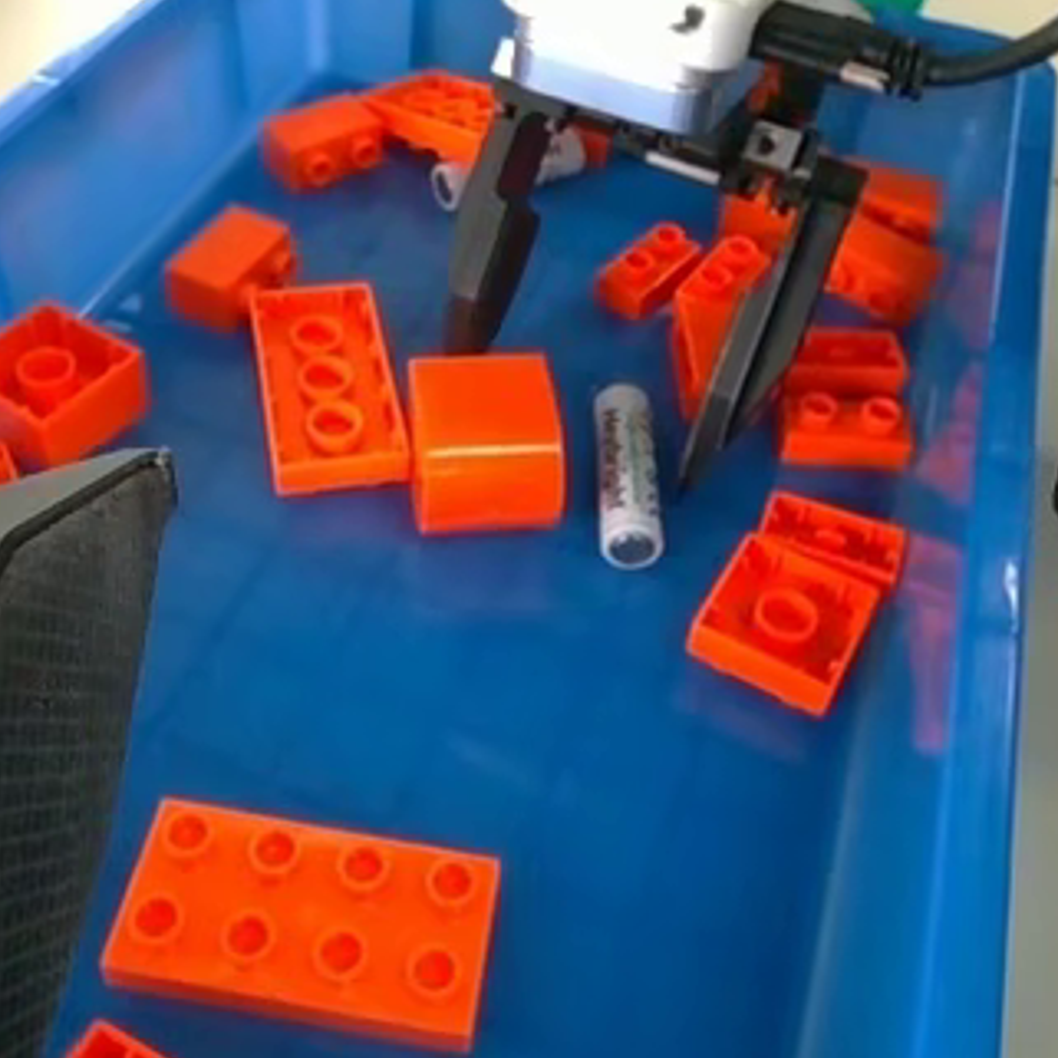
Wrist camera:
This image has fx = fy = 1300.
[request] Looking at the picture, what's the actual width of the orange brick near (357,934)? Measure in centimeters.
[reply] Around 2.9 cm across.
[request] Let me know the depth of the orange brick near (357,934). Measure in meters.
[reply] Approximately 0.201 m.
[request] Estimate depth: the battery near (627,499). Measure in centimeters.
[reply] Maybe 27.7 cm.
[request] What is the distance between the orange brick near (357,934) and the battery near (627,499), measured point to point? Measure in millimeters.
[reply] Around 110 mm, point to point.
